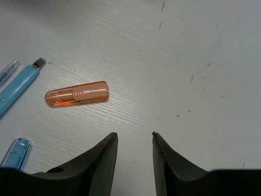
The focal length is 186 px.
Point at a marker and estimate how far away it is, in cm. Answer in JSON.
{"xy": [12, 92], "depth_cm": 23.7}
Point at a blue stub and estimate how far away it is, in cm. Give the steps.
Location: (15, 152)
Opposite edges: (7, 151), (26, 158)
Span in the image = √((26 - 7)² + (158 - 151)²) = 20 px
True span ≈ 2.4 cm
Depth = focal length · true span / span in the image = 186 · 2.4 / 20 = 22.3 cm
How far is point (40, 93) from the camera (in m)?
0.252
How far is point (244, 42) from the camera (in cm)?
34.6
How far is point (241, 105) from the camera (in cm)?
32.5
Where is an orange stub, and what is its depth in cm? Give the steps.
Location: (77, 93)
Opposite edges: (45, 100), (109, 90)
Span in the image = √((109 - 45)² + (100 - 90)²) = 65 px
True span ≈ 8.5 cm
Depth = focal length · true span / span in the image = 186 · 8.5 / 65 = 24.3 cm
